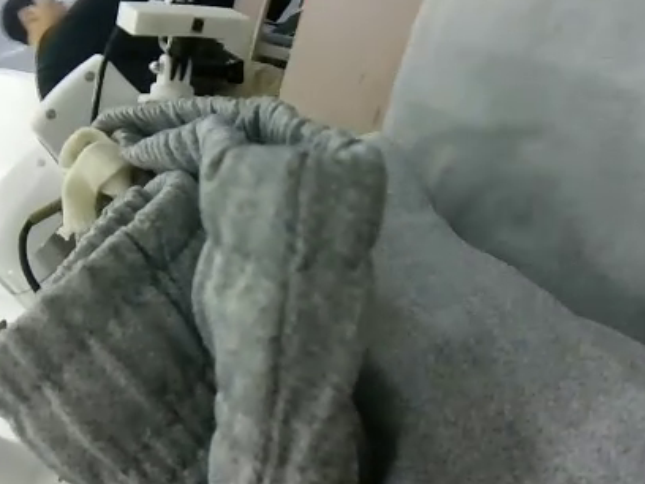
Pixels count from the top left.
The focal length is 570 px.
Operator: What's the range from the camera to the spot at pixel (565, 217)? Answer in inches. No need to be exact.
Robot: 8 inches
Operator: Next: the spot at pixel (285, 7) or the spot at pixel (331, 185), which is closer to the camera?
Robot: the spot at pixel (331, 185)
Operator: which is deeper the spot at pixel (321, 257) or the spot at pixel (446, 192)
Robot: the spot at pixel (446, 192)
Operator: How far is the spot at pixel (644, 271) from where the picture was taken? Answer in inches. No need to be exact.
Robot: 6 inches
